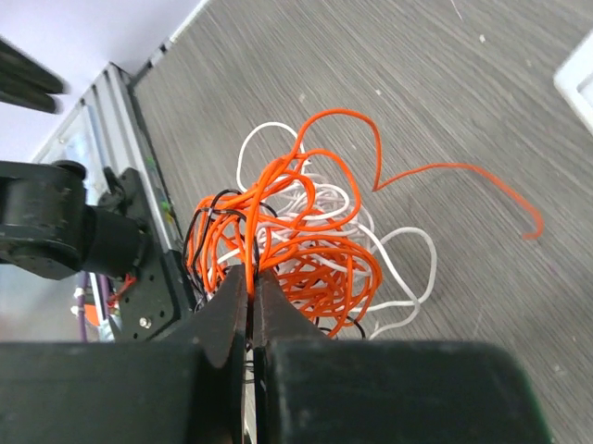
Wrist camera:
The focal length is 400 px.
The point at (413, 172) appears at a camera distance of 11 in.
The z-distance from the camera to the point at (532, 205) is 9 in.
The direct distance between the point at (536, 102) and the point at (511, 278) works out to 4 in.
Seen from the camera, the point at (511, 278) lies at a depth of 9 in.
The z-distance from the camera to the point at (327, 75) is 13 in.
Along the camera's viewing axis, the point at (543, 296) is 9 in out.
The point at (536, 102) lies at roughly 10 in from the camera.
